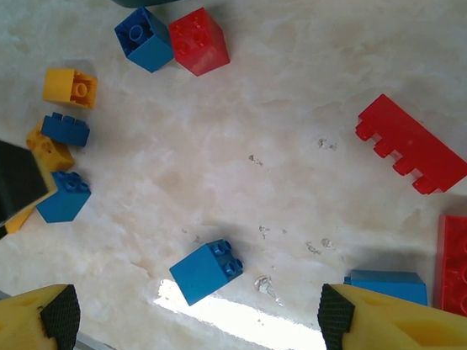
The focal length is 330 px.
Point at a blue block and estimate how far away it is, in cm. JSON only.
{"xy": [387, 286], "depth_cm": 18.9}
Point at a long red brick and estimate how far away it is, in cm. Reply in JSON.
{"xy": [408, 142], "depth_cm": 18.9}
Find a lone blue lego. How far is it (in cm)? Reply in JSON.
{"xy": [207, 268], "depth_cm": 23.8}
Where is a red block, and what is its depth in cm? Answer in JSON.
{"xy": [453, 261], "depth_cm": 18.5}
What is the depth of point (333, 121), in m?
0.237
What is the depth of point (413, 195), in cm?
21.3
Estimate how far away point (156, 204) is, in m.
0.297
